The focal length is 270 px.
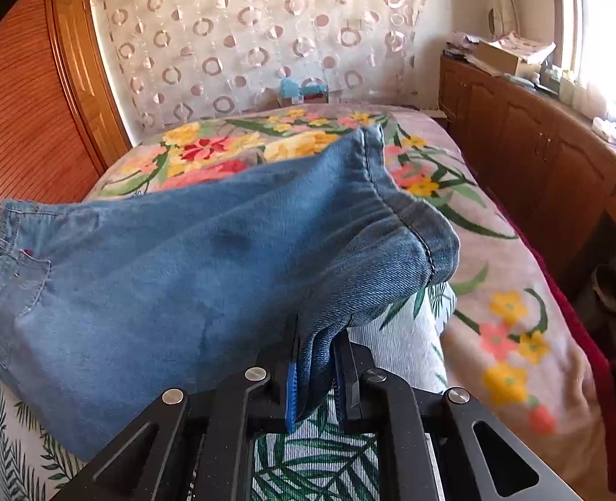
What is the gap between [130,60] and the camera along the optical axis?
1289mm

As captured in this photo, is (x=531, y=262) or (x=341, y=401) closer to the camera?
(x=341, y=401)

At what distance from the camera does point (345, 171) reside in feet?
0.59

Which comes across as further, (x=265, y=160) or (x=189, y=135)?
(x=189, y=135)

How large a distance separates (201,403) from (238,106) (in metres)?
1.97

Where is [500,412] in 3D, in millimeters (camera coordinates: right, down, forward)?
(277, 234, 266)

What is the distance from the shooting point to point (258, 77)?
1.53 m

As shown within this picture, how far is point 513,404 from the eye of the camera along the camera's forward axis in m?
0.26

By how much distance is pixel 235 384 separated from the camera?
0.228 ft

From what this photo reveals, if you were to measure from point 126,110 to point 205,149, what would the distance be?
140.3 centimetres

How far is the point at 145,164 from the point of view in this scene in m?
0.93

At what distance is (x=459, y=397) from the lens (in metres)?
0.06

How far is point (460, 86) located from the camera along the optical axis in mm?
1216

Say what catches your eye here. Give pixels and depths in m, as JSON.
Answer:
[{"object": "pants", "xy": [211, 271], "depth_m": 0.151}, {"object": "floral blanket", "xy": [506, 306], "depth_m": 0.388}, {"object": "leaf-print cover", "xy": [316, 473], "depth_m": 0.092}]

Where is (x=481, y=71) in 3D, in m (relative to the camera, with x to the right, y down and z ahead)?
(0.892, -0.937, 0.963)

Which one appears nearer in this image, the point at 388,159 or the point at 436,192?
the point at 436,192

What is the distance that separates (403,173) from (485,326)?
19.07 inches

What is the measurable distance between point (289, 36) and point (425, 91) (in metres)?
0.98
